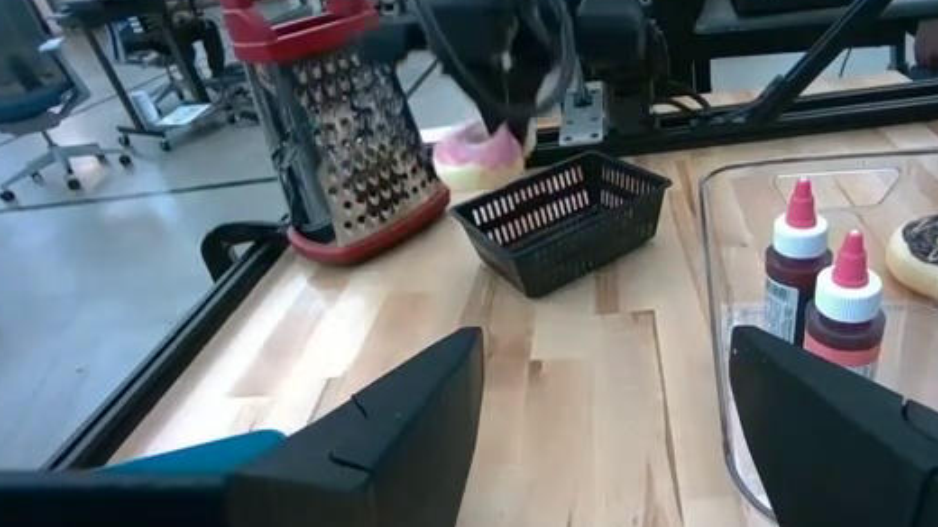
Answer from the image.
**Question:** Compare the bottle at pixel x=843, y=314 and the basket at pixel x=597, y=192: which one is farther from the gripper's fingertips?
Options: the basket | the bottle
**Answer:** the basket

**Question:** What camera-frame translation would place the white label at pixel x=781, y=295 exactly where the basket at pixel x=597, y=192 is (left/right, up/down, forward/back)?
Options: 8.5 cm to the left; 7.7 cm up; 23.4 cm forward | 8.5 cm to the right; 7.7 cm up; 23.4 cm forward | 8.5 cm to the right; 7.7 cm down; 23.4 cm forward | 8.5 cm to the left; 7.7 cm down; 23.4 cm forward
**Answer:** 8.5 cm to the left; 7.7 cm up; 23.4 cm forward

